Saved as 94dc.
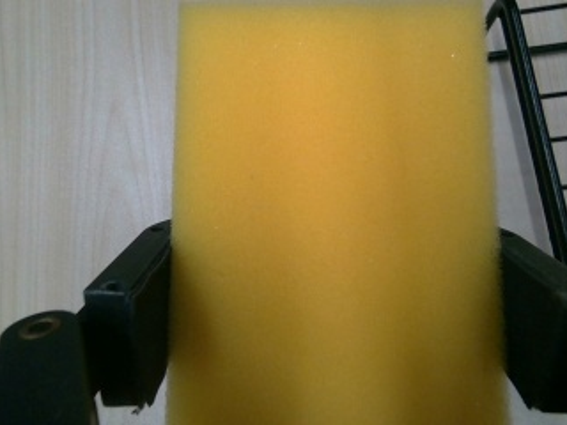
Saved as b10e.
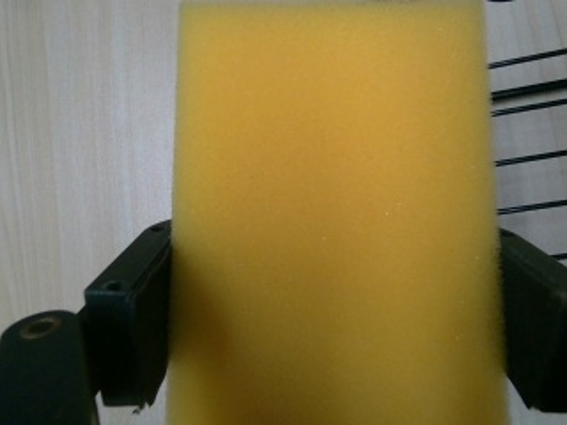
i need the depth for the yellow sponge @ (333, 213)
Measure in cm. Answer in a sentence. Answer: The distance from the camera to the yellow sponge @ (333, 213) is 6.6 centimetres.
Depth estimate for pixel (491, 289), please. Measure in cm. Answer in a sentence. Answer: The range from the camera to pixel (491, 289) is 6.9 centimetres.
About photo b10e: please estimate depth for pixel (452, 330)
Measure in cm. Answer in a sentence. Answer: The distance from the camera to pixel (452, 330) is 6.5 centimetres.
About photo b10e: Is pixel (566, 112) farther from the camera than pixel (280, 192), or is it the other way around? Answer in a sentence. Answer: Between pixel (566, 112) and pixel (280, 192), the more distant from the lens is pixel (566, 112).
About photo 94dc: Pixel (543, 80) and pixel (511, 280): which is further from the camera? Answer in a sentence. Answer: Of pixel (543, 80) and pixel (511, 280), the one with the larger depth is pixel (543, 80).
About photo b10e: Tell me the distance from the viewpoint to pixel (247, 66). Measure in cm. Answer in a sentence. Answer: The estimated depth of pixel (247, 66) from the camera is 7.1 centimetres.
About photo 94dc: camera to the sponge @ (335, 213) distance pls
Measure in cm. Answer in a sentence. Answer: Seen from the camera, the sponge @ (335, 213) lies at a depth of 6.6 centimetres.
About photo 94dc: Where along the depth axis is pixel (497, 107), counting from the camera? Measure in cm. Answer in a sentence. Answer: Seen from the camera, pixel (497, 107) lies at a depth of 17.5 centimetres.
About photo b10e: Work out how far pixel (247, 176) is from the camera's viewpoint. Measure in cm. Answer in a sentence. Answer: Pixel (247, 176) has a depth from the camera of 6.8 centimetres.
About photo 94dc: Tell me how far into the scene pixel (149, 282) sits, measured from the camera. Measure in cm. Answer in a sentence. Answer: The distance between the lens and pixel (149, 282) is 6.5 centimetres.
